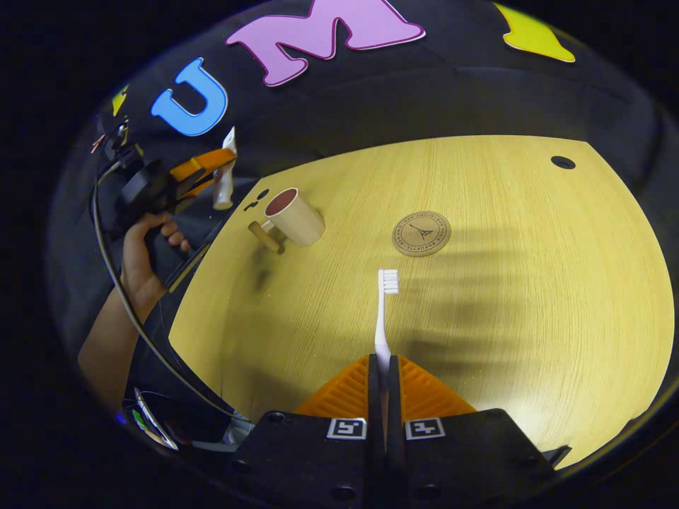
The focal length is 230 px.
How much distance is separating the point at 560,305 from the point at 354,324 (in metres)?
0.28

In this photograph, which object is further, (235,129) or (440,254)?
(235,129)

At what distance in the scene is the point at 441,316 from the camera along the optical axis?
0.811ft

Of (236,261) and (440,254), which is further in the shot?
(236,261)

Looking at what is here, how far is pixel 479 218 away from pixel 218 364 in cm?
58.9

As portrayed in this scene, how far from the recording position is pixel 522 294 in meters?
0.20

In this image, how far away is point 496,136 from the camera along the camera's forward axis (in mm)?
389

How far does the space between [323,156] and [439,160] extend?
358mm

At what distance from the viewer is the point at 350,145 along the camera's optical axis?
22.58 inches

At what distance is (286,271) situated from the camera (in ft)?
1.42

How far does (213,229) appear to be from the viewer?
3.324 ft

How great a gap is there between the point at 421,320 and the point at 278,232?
1.295 ft

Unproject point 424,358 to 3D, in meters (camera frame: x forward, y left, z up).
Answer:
(0.226, -0.095, -0.139)

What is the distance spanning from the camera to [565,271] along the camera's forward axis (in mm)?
181

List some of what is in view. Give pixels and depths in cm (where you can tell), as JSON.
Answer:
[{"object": "cup", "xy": [293, 216], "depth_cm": 39.3}, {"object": "toothbrush", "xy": [381, 336]}]

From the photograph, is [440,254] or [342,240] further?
[342,240]

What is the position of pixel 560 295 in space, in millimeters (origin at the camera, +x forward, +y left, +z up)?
(172, -264, -55)

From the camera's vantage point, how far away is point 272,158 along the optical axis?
26.53 inches
